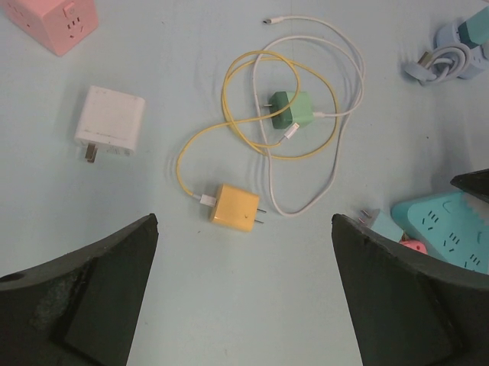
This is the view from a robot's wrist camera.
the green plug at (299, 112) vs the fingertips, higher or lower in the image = higher
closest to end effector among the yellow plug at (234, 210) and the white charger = the yellow plug
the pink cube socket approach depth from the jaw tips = 210 millimeters
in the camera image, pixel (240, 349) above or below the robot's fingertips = below
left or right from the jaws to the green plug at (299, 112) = right
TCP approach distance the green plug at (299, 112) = 212 millimeters
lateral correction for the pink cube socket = left
